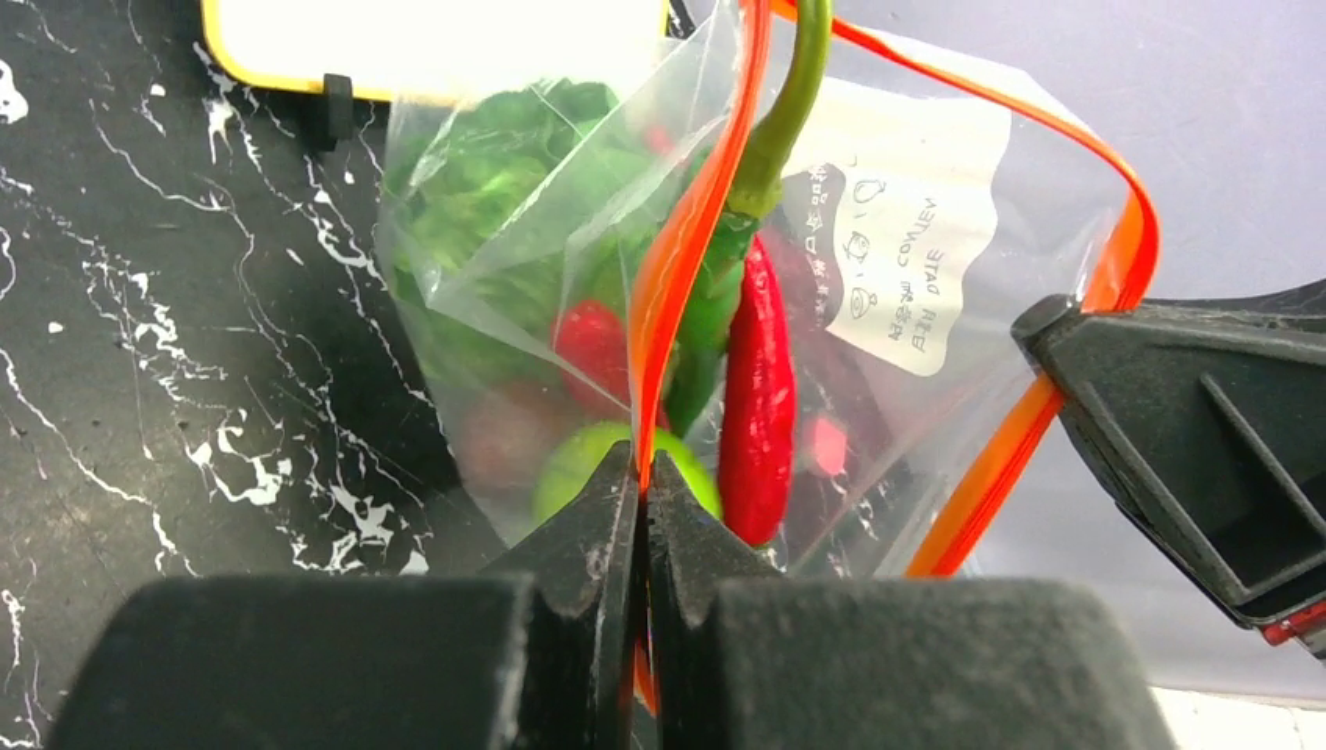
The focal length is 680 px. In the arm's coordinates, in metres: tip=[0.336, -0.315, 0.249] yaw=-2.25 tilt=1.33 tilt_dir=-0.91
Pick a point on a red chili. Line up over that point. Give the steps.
Red chili: at (757, 438)
Where the gripper would land: (302, 553)
Error right in the picture ≈ 0.024 m
Error up in the picture ≈ 0.008 m
Picture right, in the arm's axes = (cos(yaw), sin(yaw)) = (cos(-2.25), sin(-2.25)) = (-0.628, -0.778)
Picture up, in the arm's axes = (-sin(yaw), cos(yaw)) = (0.778, -0.628)
Move = error right × picture right + error up × picture up = 0.024 × (-0.628, -0.778) + 0.008 × (0.778, -0.628) = (-0.009, -0.024) m
New position = tip + move = (0.336, -0.315) + (-0.009, -0.024) = (0.327, -0.339) m
Distance to move = √((-0.009)² + (-0.024)²) = 0.026 m
Lined up before moving (within 0.02 m)? 0.026 ≥ 0.02, so no
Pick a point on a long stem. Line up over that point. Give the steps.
Long stem: at (812, 58)
Where the gripper would land: (302, 553)
Error right in the picture ≈ -0.020 m, after correcting for the viewing angle (in raw pixels, the point is right of the landing spot)
Error up in the picture ≈ 0.055 m
Picture right, in the arm's axes = (cos(yaw), sin(yaw)) = (cos(-2.25), sin(-2.25)) = (-0.628, -0.778)
Picture up, in the arm's axes = (-sin(yaw), cos(yaw)) = (0.778, -0.628)
Move = error right × picture right + error up × picture up = -0.020 × (-0.628, -0.778) + 0.055 × (0.778, -0.628) = (0.055, -0.019) m
New position = tip + move = (0.336, -0.315) + (0.055, -0.019) = (0.391, -0.334) m
Distance to move = √(0.055² + (-0.019)²) = 0.058 m
Lined up before moving (within 0.02 m)? 0.058 ≥ 0.02, so no
